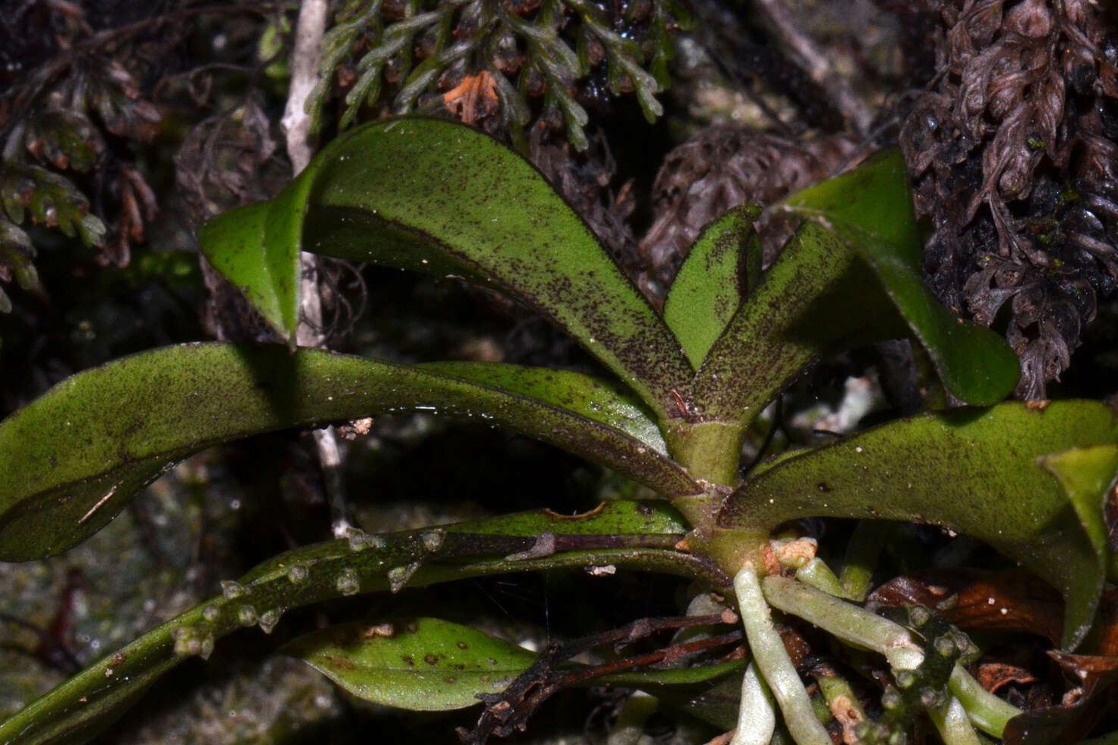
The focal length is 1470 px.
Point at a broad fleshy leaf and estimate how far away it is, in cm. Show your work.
Pixel: (451, 234)
Opposite edges: (215, 220), (688, 364)
Span in pixels = √((688 - 215)² + (364 - 220)²) = 494 px
True span ≈ 3.9 cm
Distance from the camera = focal length · true span / span in pixels = 1470 · 3.9 / 494 = 11.6 cm
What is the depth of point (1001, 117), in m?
0.128
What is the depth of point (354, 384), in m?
0.116
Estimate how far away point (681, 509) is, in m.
0.130
